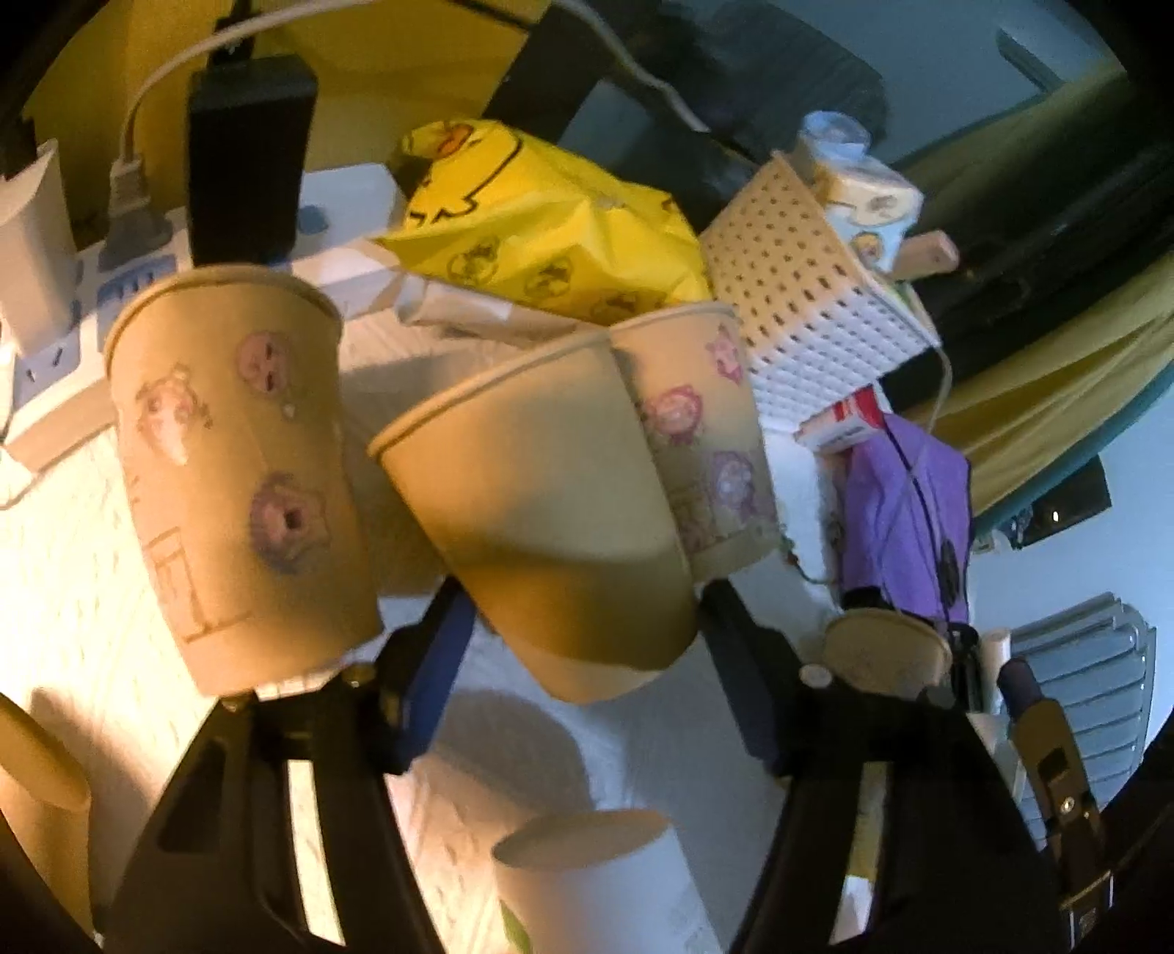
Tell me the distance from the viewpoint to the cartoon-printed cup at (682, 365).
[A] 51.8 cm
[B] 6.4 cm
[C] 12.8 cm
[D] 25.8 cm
C

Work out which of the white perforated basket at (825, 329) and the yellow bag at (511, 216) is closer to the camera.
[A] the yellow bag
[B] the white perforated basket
A

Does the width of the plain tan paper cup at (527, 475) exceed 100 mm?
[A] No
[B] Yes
A

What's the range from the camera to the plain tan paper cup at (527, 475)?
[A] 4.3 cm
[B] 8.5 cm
B

